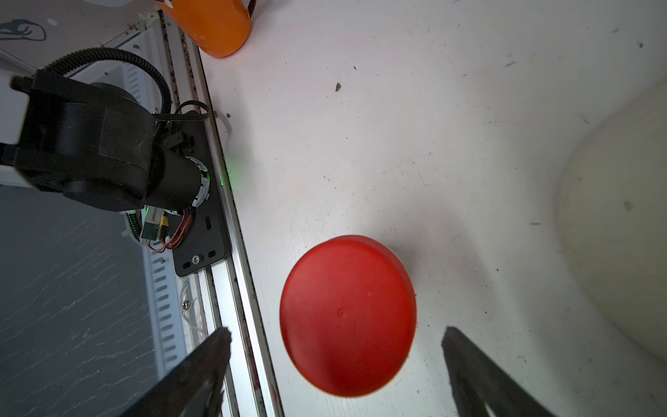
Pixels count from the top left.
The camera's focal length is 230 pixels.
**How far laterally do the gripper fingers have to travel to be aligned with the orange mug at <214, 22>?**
left: 0.154 metres

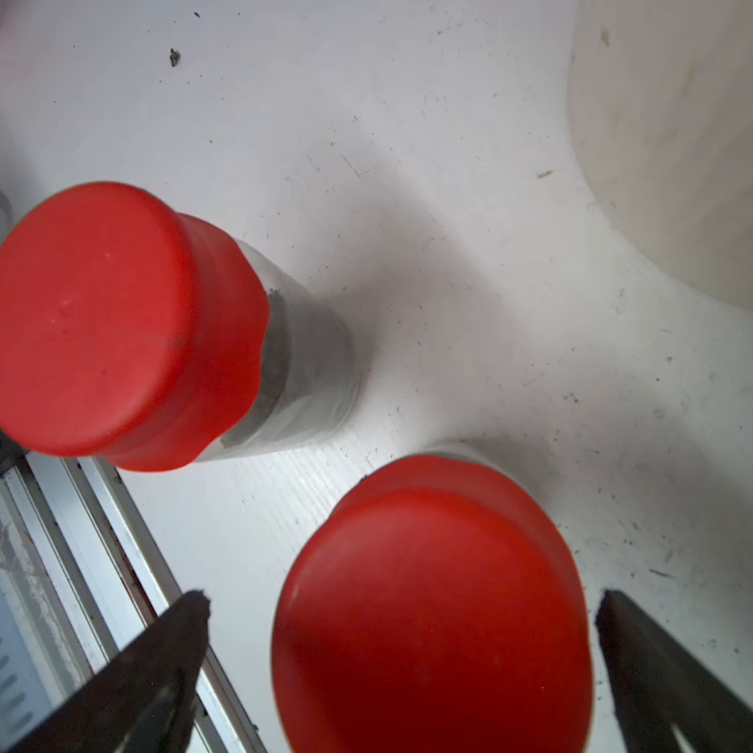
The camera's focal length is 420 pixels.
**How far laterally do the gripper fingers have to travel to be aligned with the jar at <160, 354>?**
left: 0.055 metres

